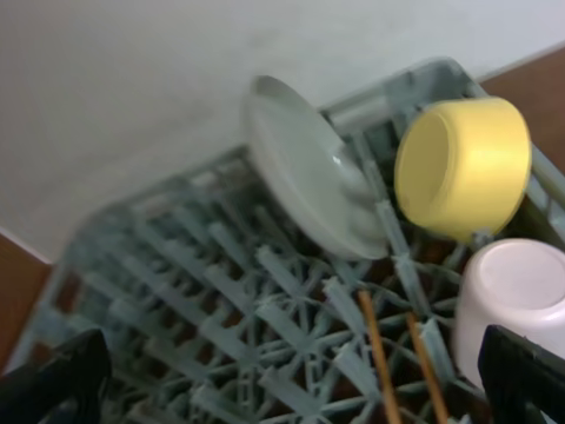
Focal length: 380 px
measured distance the surface at (451, 313) to the surface at (190, 329) = 26.9 centimeters.
relative depth the surface at (53, 180) wrt the surface at (413, 264) = 23.7 centimeters.
spatial distance the surface at (53, 180) to the surface at (456, 35) = 58.6 centimeters.
the surface at (190, 329) behind the surface at (436, 169) (depth) = 13.9 centimeters.
farther from lens, the surface at (456, 35) or the surface at (451, 313) = The surface at (456, 35).
depth at the surface at (157, 298) = 47.7 centimeters.
